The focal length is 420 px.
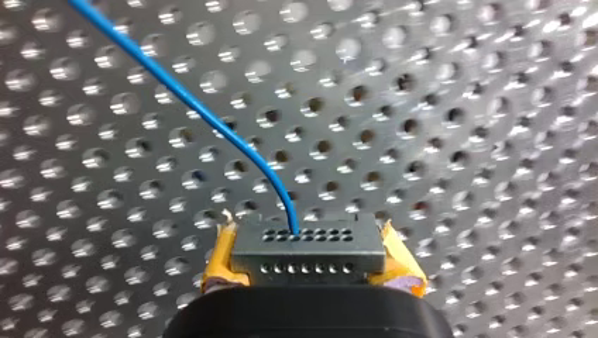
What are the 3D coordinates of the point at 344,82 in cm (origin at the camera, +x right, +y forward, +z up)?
(1.9, 18.6, 4.3)

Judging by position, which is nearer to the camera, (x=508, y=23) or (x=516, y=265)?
(x=508, y=23)

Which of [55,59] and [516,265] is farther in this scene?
[516,265]

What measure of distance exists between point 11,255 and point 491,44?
0.241m

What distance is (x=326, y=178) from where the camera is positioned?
0.650ft

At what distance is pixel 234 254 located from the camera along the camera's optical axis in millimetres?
118

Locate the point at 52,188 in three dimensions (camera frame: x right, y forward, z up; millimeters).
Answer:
(-114, 196, -3)

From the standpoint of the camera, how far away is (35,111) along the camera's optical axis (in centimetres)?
18.7

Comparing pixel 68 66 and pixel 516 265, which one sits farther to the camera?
pixel 516 265

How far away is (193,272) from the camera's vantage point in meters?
0.210

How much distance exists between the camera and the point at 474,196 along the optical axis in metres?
0.202

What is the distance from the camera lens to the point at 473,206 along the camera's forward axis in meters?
0.203

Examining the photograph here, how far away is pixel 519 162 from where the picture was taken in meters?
0.198

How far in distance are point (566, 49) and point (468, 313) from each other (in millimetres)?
133

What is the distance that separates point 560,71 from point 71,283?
0.815 feet

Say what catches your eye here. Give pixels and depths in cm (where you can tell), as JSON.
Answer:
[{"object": "blue cable", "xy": [206, 114]}, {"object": "grey connector", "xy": [308, 247], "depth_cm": 11.9}]

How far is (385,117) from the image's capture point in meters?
0.191

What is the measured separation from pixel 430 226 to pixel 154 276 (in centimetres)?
13.7
